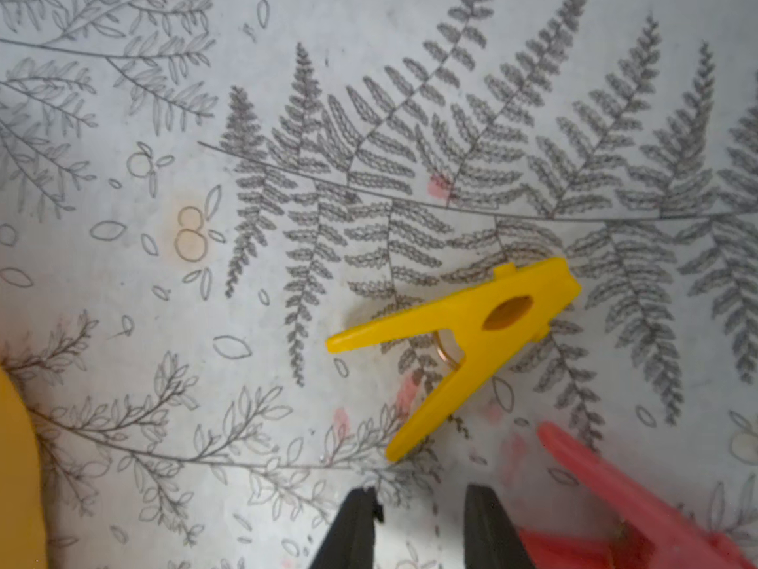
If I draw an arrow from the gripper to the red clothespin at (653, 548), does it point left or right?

right

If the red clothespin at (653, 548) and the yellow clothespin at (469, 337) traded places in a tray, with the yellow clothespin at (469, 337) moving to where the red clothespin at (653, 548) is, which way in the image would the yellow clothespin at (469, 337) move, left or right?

right

